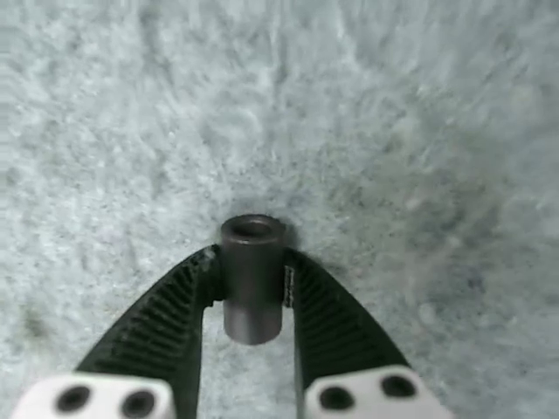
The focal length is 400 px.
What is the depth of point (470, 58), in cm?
9.4
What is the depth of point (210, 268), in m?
0.109
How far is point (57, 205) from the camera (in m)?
0.115
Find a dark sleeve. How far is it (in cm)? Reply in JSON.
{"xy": [253, 275], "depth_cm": 10.5}
